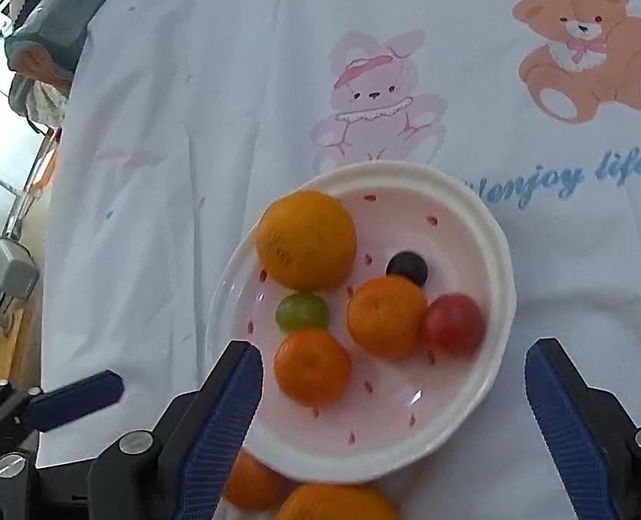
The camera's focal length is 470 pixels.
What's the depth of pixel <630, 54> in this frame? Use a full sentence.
The distance from the camera to pixel <630, 54> is 23.4 cm.
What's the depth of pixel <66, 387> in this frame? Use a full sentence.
The distance from the camera to pixel <66, 387> is 20.7 cm.
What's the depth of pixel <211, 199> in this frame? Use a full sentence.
The distance from the camera to pixel <211, 199> is 38.6 cm.
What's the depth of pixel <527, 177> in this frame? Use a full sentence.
The distance from the camera to pixel <527, 177> is 24.7 cm.
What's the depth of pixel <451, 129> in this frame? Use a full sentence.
The distance from the camera to pixel <451, 129> is 29.5 cm.
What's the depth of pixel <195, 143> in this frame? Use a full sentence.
The distance from the camera to pixel <195, 143> is 42.9 cm.
